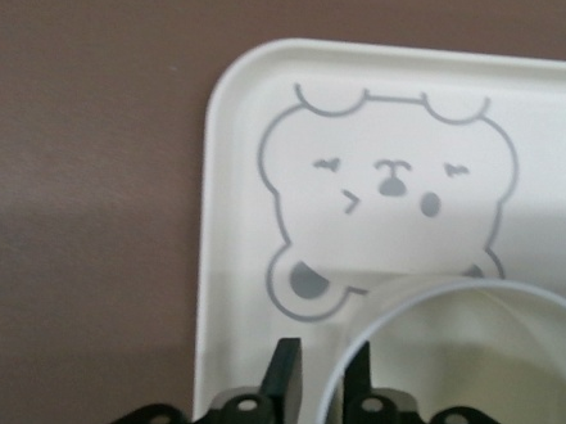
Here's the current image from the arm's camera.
Depth aside, aligning with the tray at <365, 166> needs a move of 15 mm right and 72 mm up.
To line up with the cup at <507, 350>, the gripper must shift right.
